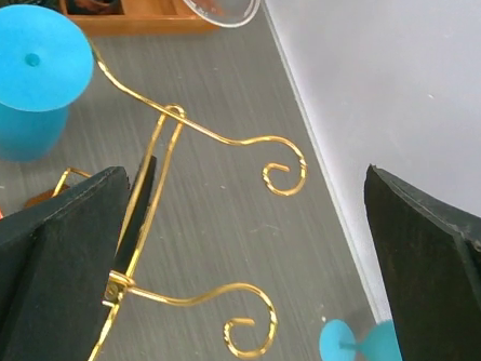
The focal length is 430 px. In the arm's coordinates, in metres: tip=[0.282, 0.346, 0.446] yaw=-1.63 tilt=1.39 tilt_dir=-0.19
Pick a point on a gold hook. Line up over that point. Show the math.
Gold hook: at (128, 282)
Where the gripper would land: (30, 288)
Error right in the picture ≈ 0.013 m
Error up in the picture ≈ -0.020 m
Picture right, in the arm's axes = (cos(yaw), sin(yaw)) = (cos(-1.63), sin(-1.63)) = (-0.059, -0.998)
Picture up, in the arm's axes = (-sin(yaw), cos(yaw)) = (0.998, -0.059)
Move = error right * picture right + error up * picture up = 0.013 * (-0.059, -0.998) + (-0.020) * (0.998, -0.059) = (-0.021, -0.012) m
New position = tip + move = (0.282, 0.346) + (-0.021, -0.012) = (0.261, 0.334) m
Distance to move = sqrt((-0.021)^2 + (-0.012)^2) = 0.024 m
Lined up before moving (within 0.02 m)? 0.024 >= 0.02, so no
